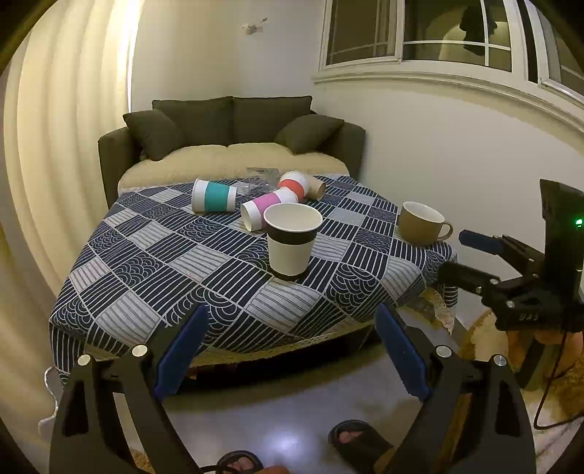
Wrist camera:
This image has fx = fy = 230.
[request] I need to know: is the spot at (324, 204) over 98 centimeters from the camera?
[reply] no
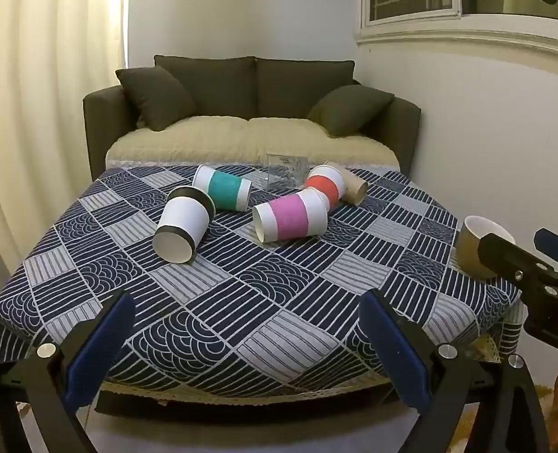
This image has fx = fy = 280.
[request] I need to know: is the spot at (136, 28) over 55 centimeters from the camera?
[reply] yes
